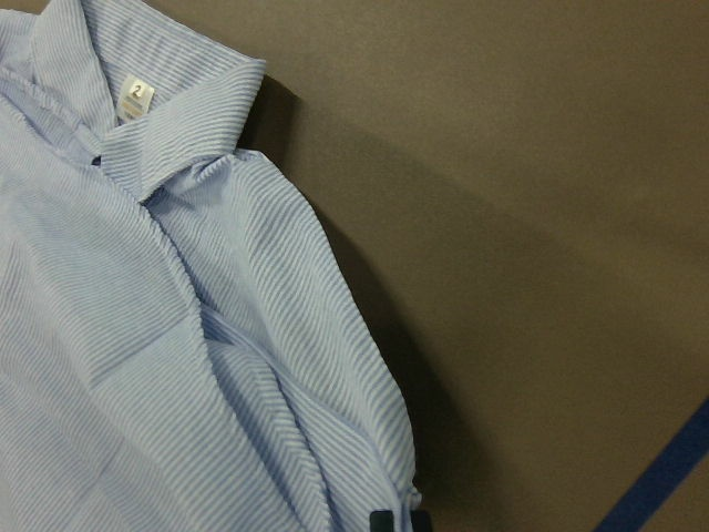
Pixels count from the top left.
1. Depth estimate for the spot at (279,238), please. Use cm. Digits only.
20.8
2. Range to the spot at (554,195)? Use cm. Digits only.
18.8
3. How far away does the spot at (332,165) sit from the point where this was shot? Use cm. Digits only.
22.7
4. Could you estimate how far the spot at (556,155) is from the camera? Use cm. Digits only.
18.9
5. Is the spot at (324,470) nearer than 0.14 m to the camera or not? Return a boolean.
false
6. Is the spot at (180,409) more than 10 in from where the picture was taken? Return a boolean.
false
